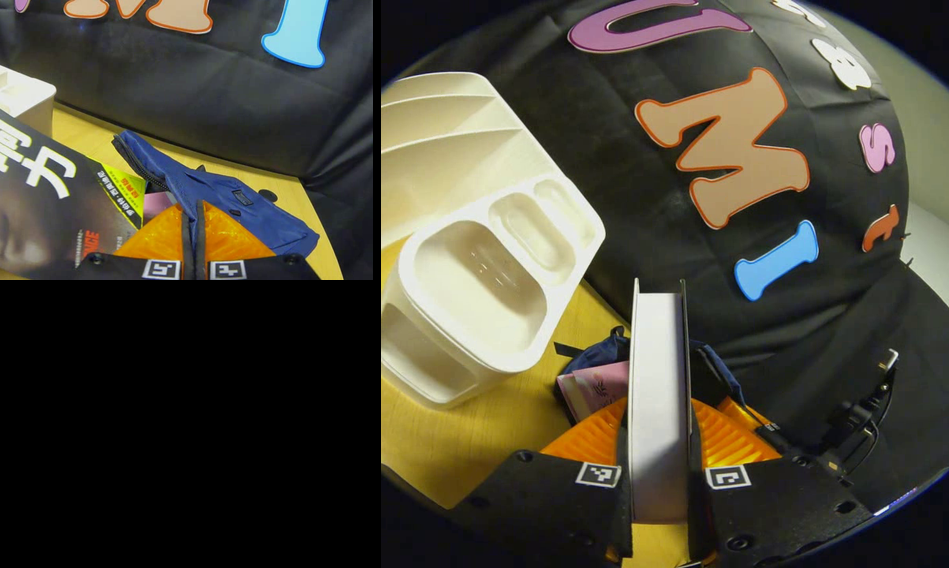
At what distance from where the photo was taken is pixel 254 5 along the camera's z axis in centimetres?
33.5

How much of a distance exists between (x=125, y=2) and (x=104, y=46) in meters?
0.141

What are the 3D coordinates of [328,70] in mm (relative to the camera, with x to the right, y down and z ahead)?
(331, -174, 372)

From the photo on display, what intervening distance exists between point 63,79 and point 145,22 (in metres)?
0.321

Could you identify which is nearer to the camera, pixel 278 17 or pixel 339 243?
pixel 278 17

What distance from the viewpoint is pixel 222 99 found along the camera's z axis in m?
0.484

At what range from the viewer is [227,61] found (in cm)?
42.8

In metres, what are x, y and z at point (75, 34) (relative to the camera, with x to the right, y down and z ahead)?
(-0.315, -0.315, 0.442)

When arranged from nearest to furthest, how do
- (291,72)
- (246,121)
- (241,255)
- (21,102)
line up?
(241,255) → (21,102) → (291,72) → (246,121)

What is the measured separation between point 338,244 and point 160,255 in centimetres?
94.7

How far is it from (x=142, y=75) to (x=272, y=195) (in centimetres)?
48.8

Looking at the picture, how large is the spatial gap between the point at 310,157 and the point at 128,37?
2.025 ft

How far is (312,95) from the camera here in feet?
1.382

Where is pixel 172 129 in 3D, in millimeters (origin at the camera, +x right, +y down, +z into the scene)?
(-39, -31, 566)

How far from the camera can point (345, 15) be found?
0.918ft

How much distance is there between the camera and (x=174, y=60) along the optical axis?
45.0cm

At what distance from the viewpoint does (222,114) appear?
50.7cm

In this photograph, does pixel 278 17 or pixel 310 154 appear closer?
pixel 278 17

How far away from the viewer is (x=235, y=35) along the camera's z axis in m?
0.388

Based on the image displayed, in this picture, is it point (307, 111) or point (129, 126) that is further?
point (129, 126)

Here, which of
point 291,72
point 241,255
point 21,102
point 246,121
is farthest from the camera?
point 246,121

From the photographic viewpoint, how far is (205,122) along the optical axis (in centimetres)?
53.0

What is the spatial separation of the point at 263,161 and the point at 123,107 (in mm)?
438
